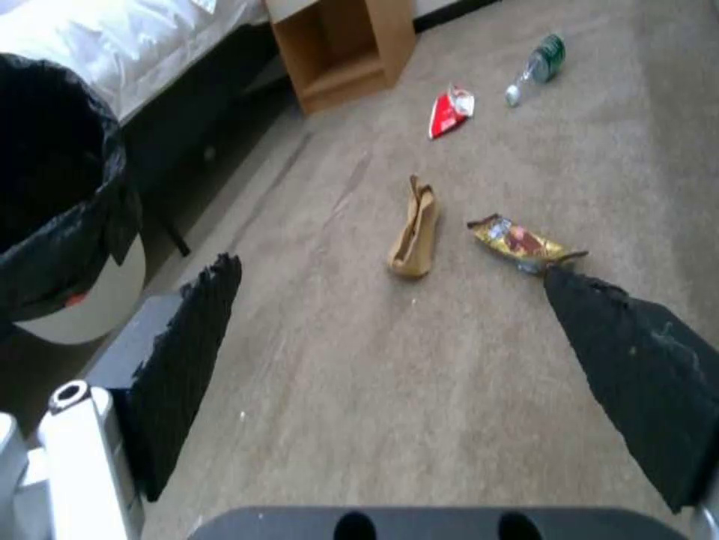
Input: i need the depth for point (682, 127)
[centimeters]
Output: Approx. 60.2 centimeters
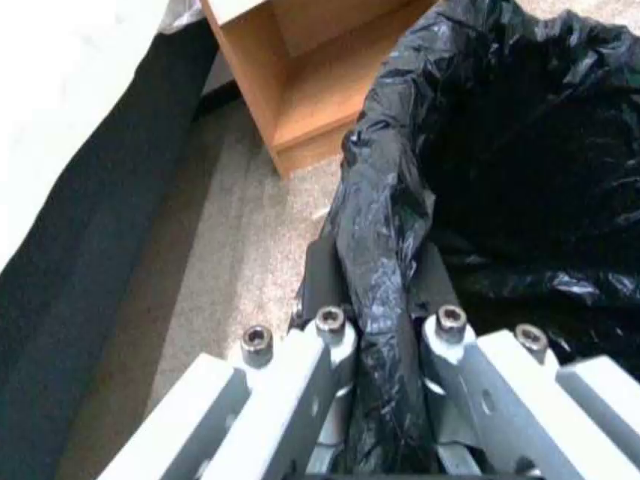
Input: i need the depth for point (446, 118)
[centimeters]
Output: Approx. 16.2 centimeters
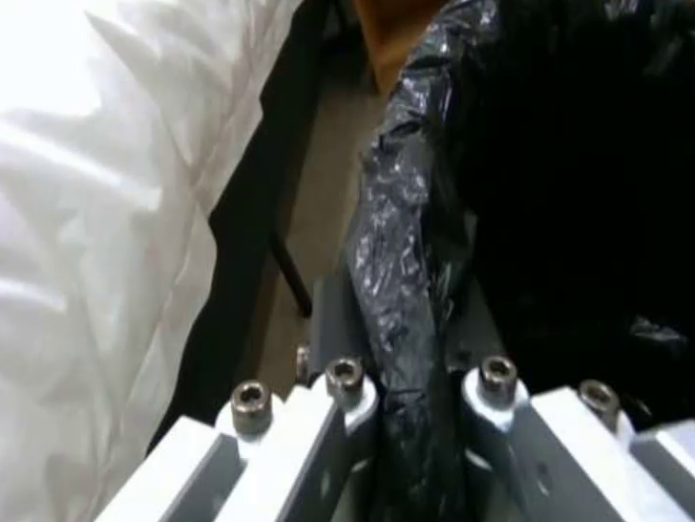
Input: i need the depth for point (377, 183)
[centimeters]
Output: Approx. 12.3 centimeters
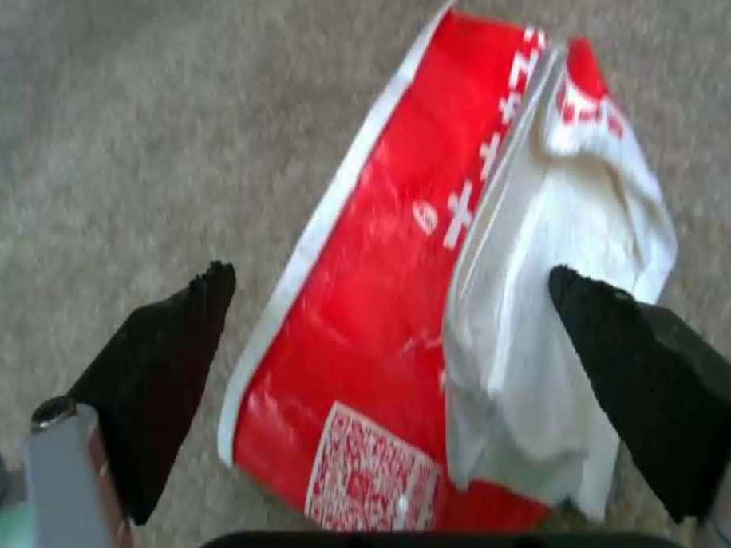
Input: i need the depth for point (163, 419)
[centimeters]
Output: Approx. 8.3 centimeters
